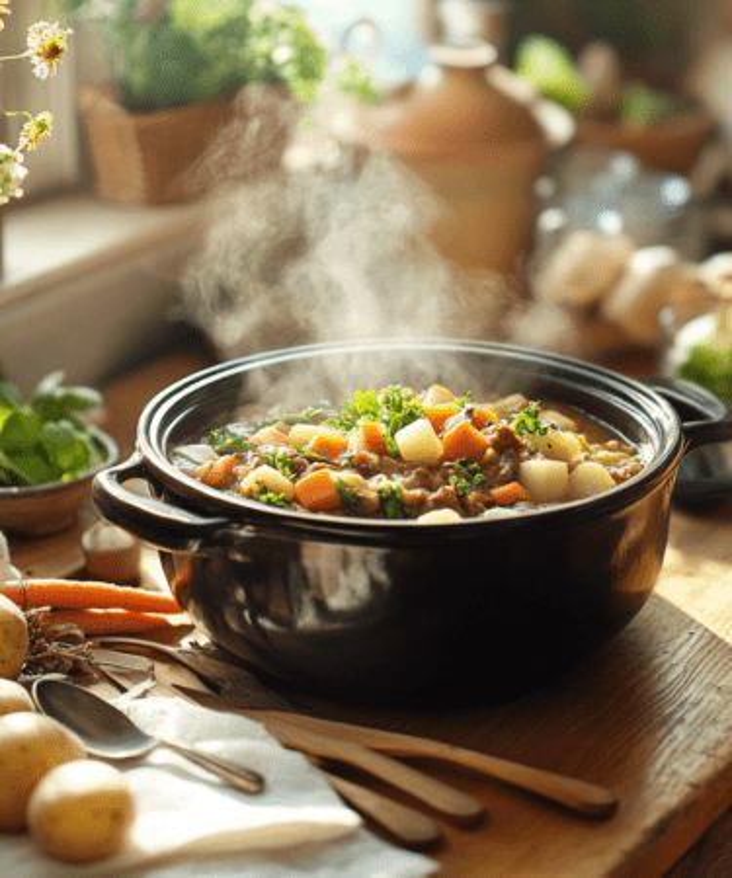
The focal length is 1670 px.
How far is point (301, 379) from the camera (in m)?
0.82
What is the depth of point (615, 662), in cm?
74.7
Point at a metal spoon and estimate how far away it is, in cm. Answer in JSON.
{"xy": [123, 732], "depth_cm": 67.2}
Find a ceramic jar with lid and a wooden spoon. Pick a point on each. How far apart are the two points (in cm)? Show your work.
Ceramic jar with lid: pixel (471, 151), depth ≈ 114.2 cm
Wooden spoon: pixel (465, 758), depth ≈ 66.5 cm
Gap across the image ≈ 32.6 cm
Depth gap = 114.2 − 66.5 = 47.7 cm
Distance = √(gap across the image² + depth gap²) = √(32.6² + 47.7²) = 57.8 cm
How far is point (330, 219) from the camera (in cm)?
118.5
